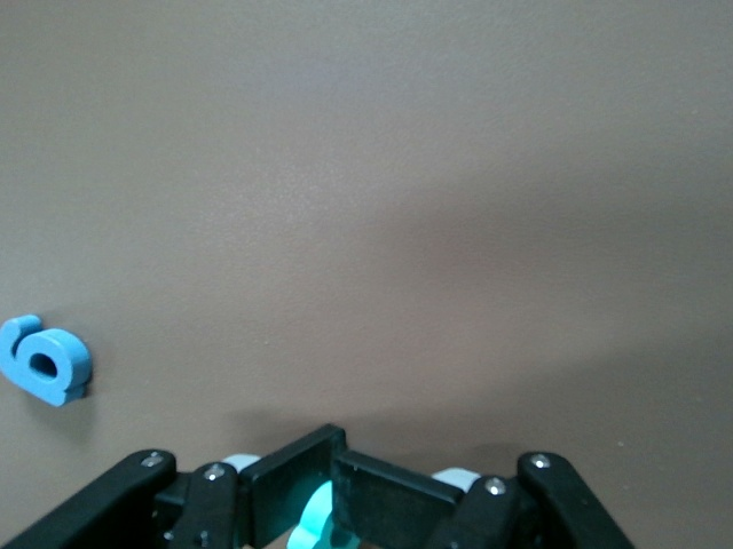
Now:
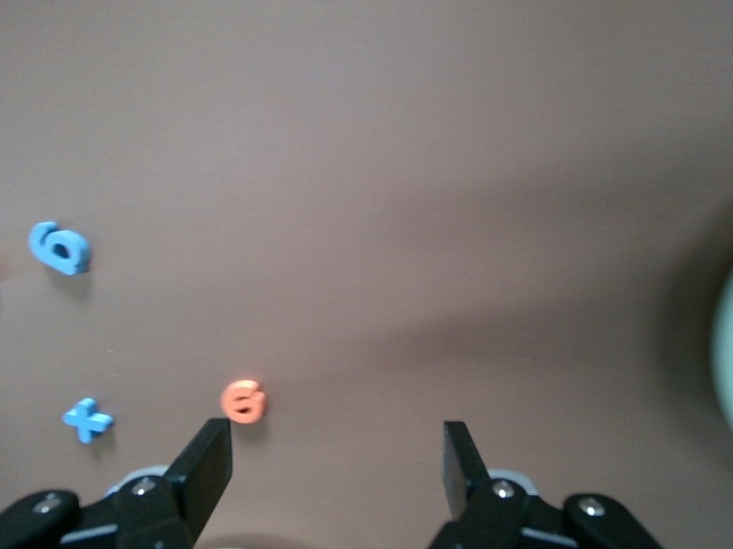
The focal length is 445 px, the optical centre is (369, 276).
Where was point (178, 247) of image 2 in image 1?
[237, 356]
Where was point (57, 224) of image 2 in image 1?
[40, 321]
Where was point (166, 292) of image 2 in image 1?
[216, 432]
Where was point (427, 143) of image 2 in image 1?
out of view
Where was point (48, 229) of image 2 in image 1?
[25, 329]
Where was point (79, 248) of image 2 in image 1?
[72, 361]
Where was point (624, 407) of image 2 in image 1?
out of view
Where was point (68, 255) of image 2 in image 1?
[55, 372]
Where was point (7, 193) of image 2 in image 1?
out of view
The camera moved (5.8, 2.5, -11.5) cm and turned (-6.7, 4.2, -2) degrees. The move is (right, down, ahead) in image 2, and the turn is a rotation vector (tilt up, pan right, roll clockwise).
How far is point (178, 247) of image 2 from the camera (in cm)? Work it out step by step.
Match in image 1: (237, 356)
Lens distortion: small
Without the rotation = (237, 356) rotated by (6.7, -4.2, 2) degrees = (201, 299)
Shift in y = 299 - 247 = 52 px
Pixels from centre = 299 - 276 = 23 px
Depth = (focal length * move down - pixels from centre * move ahead) / shift = (445 * 2.5 - 23 * (-11.5)) / 52 = (1112.5 - (-264.5)) / 52 = 1377 / 52 = 26.5 cm
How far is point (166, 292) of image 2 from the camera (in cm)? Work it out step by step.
Match in image 1: (216, 432)
Lens distortion: small
Without the rotation = (216, 432) rotated by (6.7, -4.2, 2) degrees = (180, 373)
Shift in y = 373 - 292 = 81 px
Pixels from centre = 373 - 276 = 97 px
Depth = (focal length * move down - pixels from centre * move ahead) / shift = (445 * 2.5 - 97 * (-11.5)) / 81 = (1112.5 - (-1115.5)) / 81 = 2228 / 81 = 27.5 cm
